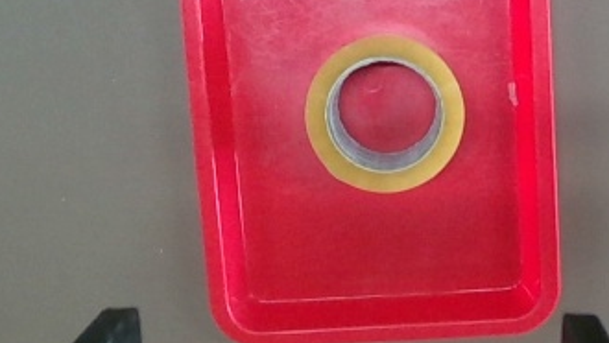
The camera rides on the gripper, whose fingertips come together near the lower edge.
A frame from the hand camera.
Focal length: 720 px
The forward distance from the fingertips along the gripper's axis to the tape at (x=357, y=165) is 13.5 in.
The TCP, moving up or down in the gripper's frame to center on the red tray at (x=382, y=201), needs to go 3.5 in down.
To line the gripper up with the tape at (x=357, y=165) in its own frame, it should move 0.8 in to the left and 1.9 in down.
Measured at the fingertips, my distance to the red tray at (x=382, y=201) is 15.7 in.
